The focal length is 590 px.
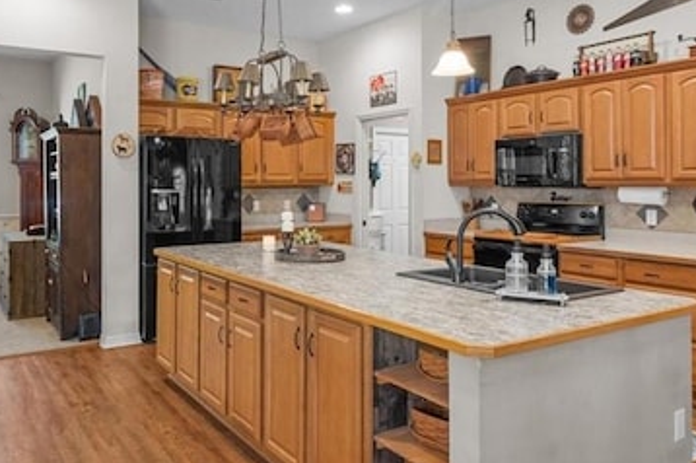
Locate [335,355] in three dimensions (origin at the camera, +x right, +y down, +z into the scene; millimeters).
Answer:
(-59, 472, 2336)

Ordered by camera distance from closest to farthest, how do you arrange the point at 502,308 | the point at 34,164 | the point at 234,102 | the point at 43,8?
the point at 502,308 → the point at 234,102 → the point at 43,8 → the point at 34,164

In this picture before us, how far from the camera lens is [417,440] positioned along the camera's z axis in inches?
86.6

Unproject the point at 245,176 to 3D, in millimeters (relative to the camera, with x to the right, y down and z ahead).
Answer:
(-1095, -593, 6165)

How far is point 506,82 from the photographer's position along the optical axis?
18.1 feet

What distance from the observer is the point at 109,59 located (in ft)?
15.5

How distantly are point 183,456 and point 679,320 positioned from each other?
2295mm

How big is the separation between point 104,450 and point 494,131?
4049 millimetres

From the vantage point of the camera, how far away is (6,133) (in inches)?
288

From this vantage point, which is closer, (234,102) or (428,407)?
(428,407)

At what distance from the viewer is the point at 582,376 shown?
2043 millimetres

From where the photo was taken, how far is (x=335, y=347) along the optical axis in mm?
2334

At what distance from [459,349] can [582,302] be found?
767mm

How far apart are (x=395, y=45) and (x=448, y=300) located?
4249mm

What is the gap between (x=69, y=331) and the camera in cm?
500

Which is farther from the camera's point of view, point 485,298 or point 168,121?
point 168,121

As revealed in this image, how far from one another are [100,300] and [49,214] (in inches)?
42.8

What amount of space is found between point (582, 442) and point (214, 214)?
157 inches

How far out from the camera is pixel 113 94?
4.77m

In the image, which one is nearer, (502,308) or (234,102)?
(502,308)

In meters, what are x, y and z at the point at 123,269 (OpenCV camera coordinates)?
(-1.93, 0.32, 4.92)

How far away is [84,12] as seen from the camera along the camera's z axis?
4570mm

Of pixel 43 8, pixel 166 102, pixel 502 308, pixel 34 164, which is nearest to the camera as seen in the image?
pixel 502 308
